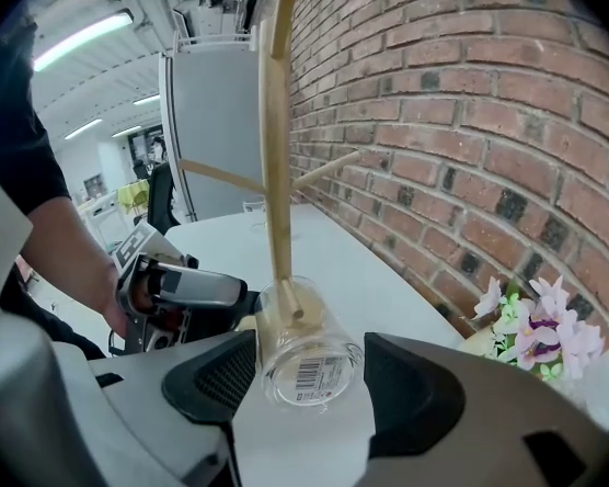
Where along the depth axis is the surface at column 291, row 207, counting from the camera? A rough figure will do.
70 centimetres
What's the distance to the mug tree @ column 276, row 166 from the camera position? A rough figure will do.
11 centimetres
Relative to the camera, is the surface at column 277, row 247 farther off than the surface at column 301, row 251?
no
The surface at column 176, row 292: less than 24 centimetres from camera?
yes
